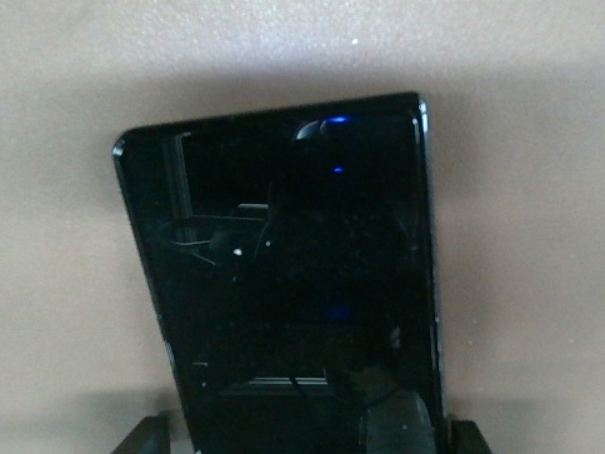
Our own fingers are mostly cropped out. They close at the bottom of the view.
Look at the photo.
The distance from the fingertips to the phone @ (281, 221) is 8 cm.
